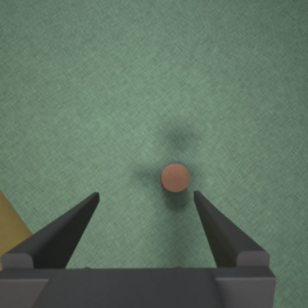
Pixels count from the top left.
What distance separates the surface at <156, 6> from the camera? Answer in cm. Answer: Around 43.5 centimeters.
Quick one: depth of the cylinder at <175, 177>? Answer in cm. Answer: Around 31.8 centimeters.
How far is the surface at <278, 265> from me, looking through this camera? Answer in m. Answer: Around 0.345 meters.
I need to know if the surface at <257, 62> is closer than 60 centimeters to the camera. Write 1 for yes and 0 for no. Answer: 1
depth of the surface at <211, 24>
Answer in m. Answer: Around 0.427 meters.
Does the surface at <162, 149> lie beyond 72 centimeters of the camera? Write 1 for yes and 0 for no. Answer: 0
